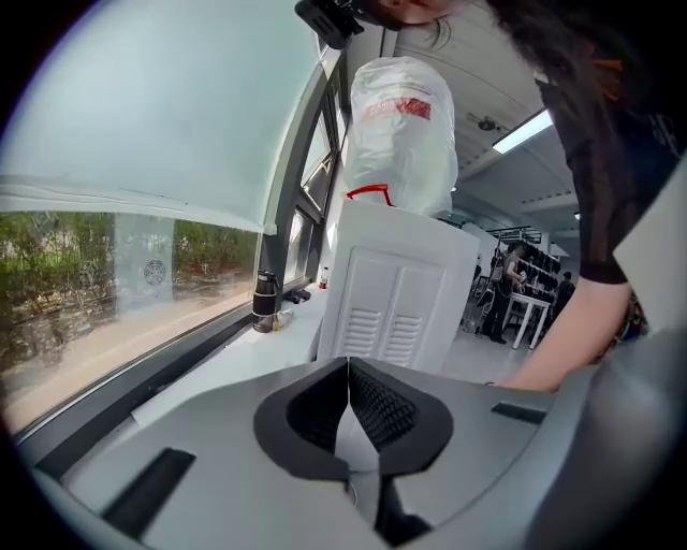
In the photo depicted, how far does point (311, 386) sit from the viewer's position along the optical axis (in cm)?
7.1

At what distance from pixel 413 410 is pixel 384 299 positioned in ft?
0.71

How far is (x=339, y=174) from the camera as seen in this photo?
1.60 m

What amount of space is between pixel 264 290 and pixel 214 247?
265mm

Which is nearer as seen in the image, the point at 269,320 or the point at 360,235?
the point at 360,235

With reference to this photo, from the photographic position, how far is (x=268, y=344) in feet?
1.76

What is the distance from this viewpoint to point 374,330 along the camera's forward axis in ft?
0.89

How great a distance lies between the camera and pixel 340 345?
0.893 ft

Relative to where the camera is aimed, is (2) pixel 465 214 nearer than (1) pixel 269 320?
No

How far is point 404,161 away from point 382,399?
370mm

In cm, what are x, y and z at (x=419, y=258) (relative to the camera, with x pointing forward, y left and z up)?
(25.7, -12.1, 3.2)

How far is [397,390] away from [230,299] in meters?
0.81

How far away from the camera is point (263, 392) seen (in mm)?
61

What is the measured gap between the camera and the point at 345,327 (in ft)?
0.88

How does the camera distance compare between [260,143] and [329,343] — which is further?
[260,143]

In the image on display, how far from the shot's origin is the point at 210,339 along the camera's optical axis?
39.9 cm

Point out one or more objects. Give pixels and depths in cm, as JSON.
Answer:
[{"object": "big bottle", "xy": [403, 130], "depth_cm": 25.3}, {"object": "dispenser", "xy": [397, 291], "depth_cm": 26.4}]

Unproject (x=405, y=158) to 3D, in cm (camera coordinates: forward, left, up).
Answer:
(27.2, -11.7, 23.8)
